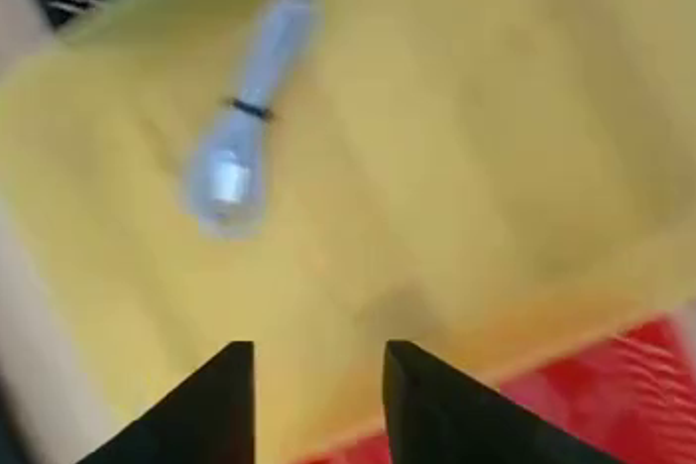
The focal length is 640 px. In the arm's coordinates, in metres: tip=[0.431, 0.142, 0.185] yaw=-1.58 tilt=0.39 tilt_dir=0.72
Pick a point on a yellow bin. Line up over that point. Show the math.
Yellow bin: pixel (542, 175)
Spot straight below the gripper: (399, 275)
Offset right in the picture ~ 0.059 m
Offset up in the picture ~ 0.044 m
Picture right, in the arm's axes = (cos(yaw), sin(yaw)) = (cos(-1.58), sin(-1.58)) = (-0.009, -1.000)
Picture up, in the arm's axes = (-sin(yaw), cos(yaw)) = (1.000, -0.009)
Move = offset right * picture right + offset up * picture up = 0.059 * (-0.009, -1.000) + 0.044 * (1.000, -0.009) = (0.043, -0.059) m
Goal = tip + move = (0.431, 0.142) + (0.043, -0.059) = (0.474, 0.083) m
Length of the move = sqrt(0.043**2 + (-0.059)**2) = 0.073 m
Lined up before moving (within 0.02 m)? 0.073 >= 0.02, so no
